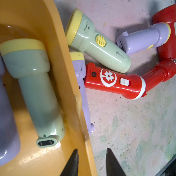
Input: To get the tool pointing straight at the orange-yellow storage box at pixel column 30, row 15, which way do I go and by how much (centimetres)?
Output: left 6.6 cm and up 11.1 cm
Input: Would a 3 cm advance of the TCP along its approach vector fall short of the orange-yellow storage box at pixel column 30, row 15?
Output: yes
